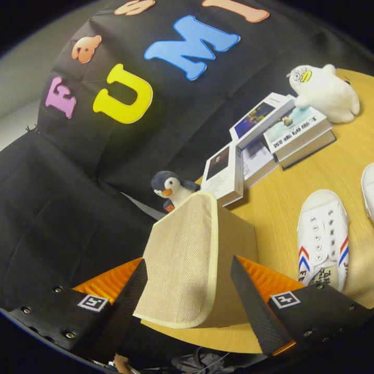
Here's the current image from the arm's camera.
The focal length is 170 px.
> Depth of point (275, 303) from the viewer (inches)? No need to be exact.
2
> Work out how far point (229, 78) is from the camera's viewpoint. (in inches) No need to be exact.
23
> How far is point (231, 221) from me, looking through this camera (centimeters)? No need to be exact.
29
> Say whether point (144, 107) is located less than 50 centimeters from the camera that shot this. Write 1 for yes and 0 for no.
0
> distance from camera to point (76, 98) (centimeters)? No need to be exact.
71
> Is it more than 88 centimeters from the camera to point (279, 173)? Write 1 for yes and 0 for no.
0
